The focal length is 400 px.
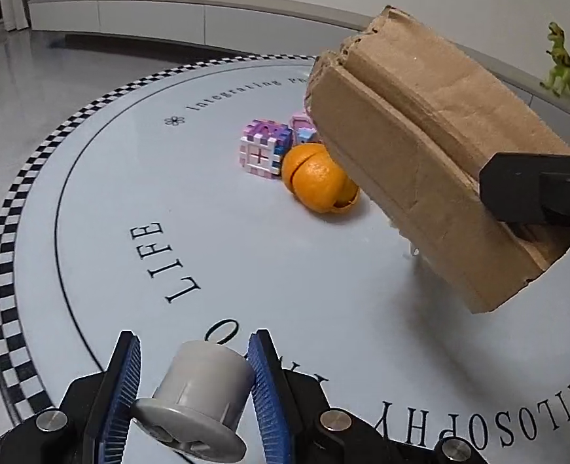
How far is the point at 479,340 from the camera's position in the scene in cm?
25.7

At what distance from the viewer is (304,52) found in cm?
143.1

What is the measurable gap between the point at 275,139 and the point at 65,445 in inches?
12.18

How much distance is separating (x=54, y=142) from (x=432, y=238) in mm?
396

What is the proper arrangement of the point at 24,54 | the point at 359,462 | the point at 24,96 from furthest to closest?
the point at 24,54 > the point at 24,96 > the point at 359,462

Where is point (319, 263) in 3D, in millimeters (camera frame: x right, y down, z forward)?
(25, 22, 291)

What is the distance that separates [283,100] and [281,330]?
0.358 metres

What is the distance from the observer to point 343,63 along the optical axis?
12.7 cm

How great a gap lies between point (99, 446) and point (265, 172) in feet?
1.037

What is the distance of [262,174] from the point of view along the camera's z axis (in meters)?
0.366

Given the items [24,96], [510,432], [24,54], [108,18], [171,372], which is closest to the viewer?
[171,372]

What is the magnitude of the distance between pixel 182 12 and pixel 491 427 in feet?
5.798

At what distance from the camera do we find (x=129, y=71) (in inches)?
69.02

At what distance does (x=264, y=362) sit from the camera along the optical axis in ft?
0.328

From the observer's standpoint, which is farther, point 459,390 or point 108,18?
point 108,18

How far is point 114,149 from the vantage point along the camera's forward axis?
1.239 ft

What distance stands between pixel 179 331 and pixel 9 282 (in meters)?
0.130

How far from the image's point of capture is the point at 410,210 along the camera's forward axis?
5.34 inches

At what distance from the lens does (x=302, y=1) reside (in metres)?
1.587

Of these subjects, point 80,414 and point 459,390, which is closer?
point 80,414

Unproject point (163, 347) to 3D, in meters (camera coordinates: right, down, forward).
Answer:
(-0.068, 0.067, 0.219)

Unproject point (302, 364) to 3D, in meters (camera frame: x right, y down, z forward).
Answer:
(0.012, 0.076, 0.225)
